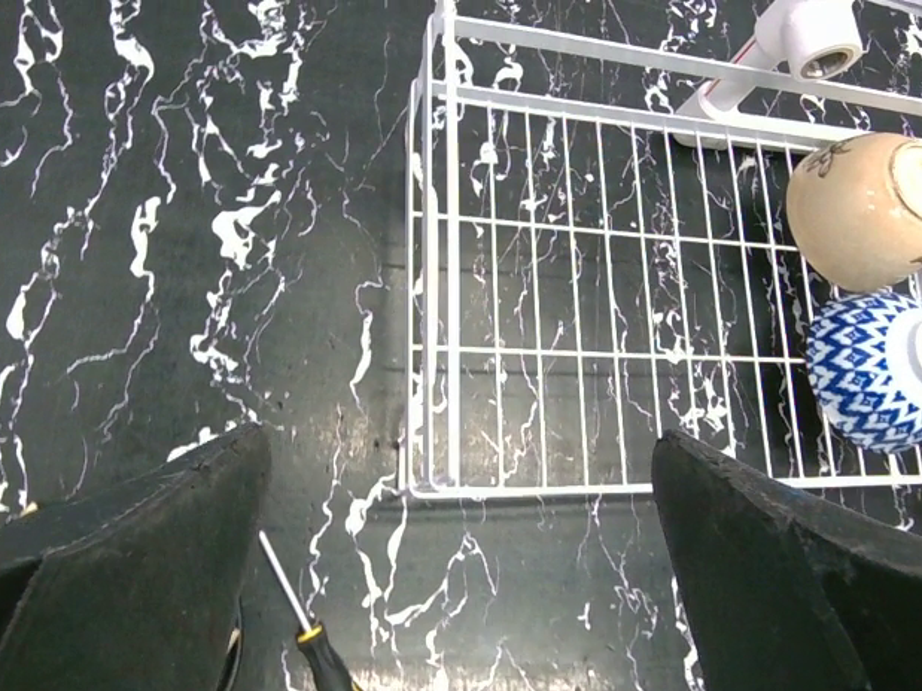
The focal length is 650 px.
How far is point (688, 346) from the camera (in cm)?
47.5
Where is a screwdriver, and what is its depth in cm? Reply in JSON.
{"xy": [338, 685], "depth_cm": 35.4}
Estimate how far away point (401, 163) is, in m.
0.450
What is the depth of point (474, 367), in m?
0.430
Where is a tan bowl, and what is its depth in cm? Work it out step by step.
Position in the image: (873, 186)
Opposite edges: (843, 142), (909, 275)
Size in the image = sqrt((909 - 843)**2 + (275 - 142)**2) = 148 px
Real size ~ 10.3 cm
Distance from the camera = focal length * real size / size in the image = 650 * 10.3 / 148 = 45.2 cm
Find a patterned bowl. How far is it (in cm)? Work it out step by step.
Position in the image: (891, 358)
Opposite edges: (865, 293), (920, 441)
Size in the image = sqrt((920 - 865)**2 + (441 - 293)**2) = 158 px
Real size ~ 10.3 cm
Distance from the camera = focal length * real size / size in the image = 650 * 10.3 / 158 = 42.4 cm
